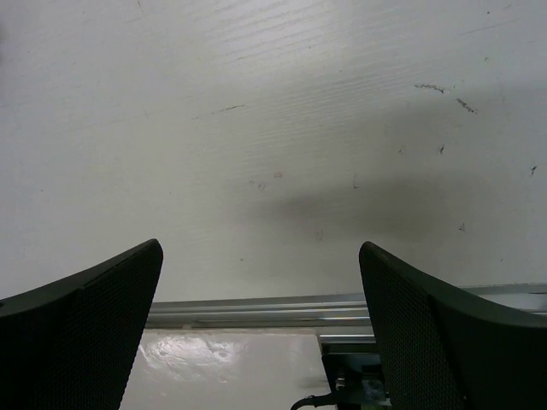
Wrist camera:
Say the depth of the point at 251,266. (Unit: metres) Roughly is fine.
0.27 m
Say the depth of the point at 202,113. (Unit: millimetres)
213 mm
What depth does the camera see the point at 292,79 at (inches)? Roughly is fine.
8 in
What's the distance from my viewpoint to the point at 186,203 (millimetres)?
251 mm
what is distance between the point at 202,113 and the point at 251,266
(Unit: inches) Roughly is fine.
5 in
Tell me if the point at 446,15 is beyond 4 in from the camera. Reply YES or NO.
YES
